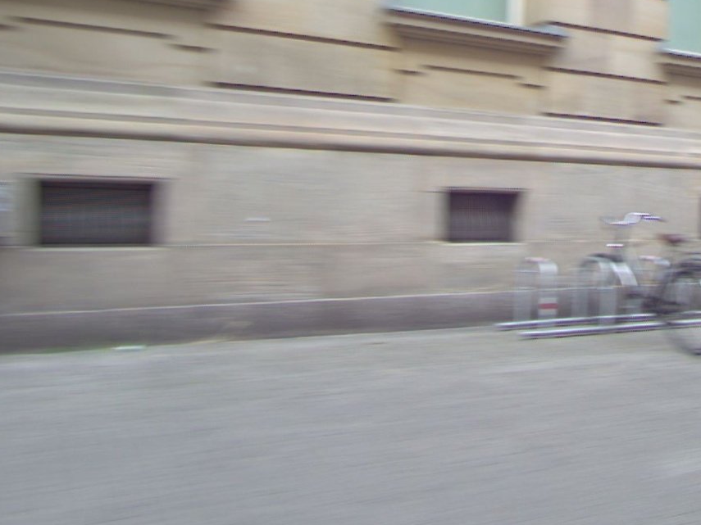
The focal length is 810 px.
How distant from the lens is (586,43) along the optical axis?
826cm

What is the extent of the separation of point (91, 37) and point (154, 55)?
1.55 feet

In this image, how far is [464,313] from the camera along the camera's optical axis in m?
7.64

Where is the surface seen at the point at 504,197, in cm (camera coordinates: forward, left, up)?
(805, -156, 63)

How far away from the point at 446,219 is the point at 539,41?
2.01 m

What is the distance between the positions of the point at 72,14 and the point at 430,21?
2.97m

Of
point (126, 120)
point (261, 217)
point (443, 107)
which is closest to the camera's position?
point (126, 120)

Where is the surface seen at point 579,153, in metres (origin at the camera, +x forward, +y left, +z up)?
(8.01, -2.34, 1.08)

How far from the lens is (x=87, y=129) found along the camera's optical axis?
21.1ft

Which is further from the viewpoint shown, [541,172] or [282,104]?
[541,172]

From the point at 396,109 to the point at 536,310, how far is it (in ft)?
7.59

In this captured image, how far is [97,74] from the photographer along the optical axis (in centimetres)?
658

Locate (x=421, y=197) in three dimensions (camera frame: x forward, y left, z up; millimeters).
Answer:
(7372, -651, 569)

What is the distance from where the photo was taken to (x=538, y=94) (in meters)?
8.13

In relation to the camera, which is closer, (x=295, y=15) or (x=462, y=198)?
(x=295, y=15)

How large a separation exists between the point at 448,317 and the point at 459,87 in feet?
7.11

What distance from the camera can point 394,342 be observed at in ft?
22.3

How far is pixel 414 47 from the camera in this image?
7558mm

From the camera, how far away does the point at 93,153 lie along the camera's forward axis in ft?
21.0

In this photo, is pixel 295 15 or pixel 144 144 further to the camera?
pixel 295 15

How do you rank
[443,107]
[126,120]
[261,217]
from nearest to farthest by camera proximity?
[126,120] < [261,217] < [443,107]

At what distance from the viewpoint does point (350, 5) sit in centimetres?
733

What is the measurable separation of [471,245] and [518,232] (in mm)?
564
